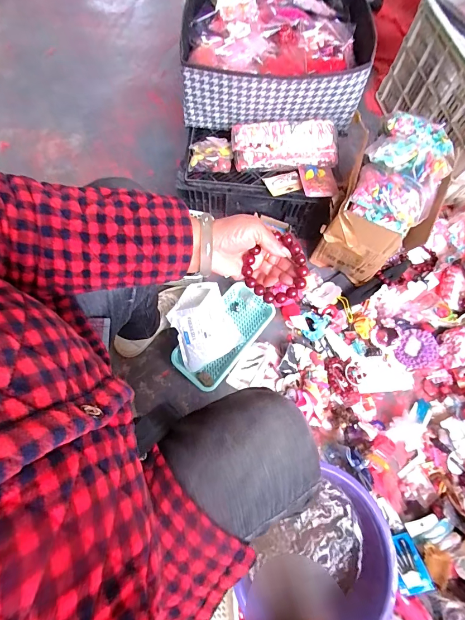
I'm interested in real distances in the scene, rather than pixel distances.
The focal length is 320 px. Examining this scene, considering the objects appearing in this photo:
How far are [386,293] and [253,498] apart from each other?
2.212 feet

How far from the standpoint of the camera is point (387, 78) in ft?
3.29

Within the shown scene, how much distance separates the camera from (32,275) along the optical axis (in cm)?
30.4

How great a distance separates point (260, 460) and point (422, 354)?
66.6 cm

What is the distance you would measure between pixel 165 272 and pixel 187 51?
0.63 m

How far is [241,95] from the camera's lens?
2.153ft

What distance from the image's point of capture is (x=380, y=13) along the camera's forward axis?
1152mm

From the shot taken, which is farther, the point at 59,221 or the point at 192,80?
the point at 192,80

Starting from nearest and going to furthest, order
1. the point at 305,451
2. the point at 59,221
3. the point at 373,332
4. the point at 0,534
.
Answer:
the point at 0,534
the point at 59,221
the point at 305,451
the point at 373,332

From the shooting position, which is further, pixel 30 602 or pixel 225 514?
pixel 225 514

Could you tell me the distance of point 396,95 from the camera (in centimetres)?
101.3

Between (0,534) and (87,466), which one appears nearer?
(0,534)

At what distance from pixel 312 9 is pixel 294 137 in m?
0.32

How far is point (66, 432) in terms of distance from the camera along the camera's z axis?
18.5 centimetres

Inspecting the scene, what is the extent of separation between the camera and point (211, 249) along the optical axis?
1.205ft

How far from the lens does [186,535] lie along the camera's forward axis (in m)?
0.29

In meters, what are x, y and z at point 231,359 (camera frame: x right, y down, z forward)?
(-0.005, 0.120, 0.800)

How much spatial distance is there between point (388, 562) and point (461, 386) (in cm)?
42.1

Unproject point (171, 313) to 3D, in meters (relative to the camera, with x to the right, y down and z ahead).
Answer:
(-0.136, 0.006, 0.697)

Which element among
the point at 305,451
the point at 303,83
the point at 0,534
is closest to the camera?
the point at 0,534

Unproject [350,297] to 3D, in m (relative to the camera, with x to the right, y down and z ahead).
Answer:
(0.301, -0.036, 0.838)

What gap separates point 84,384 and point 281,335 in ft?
2.11

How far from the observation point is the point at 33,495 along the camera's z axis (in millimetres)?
167
